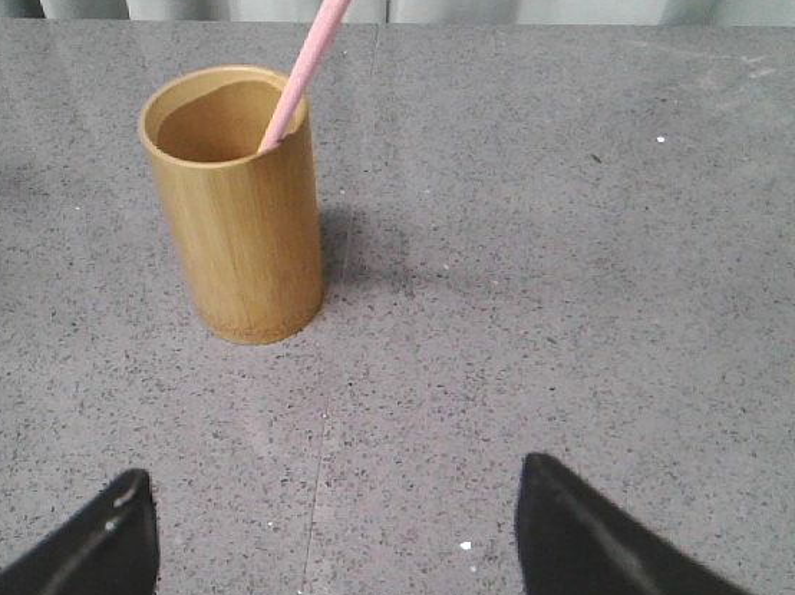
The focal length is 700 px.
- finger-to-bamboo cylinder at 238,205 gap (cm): 22.7
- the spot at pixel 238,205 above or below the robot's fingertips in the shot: above
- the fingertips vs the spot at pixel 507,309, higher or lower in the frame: lower
